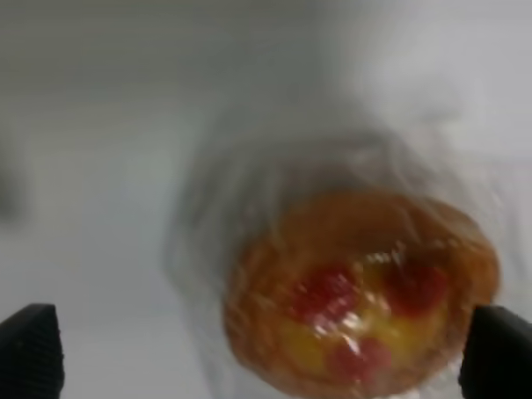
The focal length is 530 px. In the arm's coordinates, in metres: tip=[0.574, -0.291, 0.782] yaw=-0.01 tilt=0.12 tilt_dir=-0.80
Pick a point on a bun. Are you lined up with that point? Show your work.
Bun: at (361, 294)
Spot straight below the gripper: (261, 308)
Error right in the picture: about 0.025 m
Error up in the picture: about 0.004 m
Picture right, in the arm's axes = (cos(yaw), sin(yaw)) = (cos(-0.01), sin(-0.01)) = (1.000, -0.010)
Picture up, in the arm's axes = (-sin(yaw), cos(yaw)) = (0.010, 1.000)
Move = error right * picture right + error up * picture up = 0.025 * (1.000, -0.010) + 0.004 * (0.010, 1.000) = (0.025, 0.004) m
Goal = tip + move = (0.574, -0.291) + (0.025, 0.004) = (0.599, -0.287) m
Distance to move = sqrt(0.025^2 + 0.004^2) = 0.025 m
Lined up (within 0.02 m)? 0.025 >= 0.02, so no
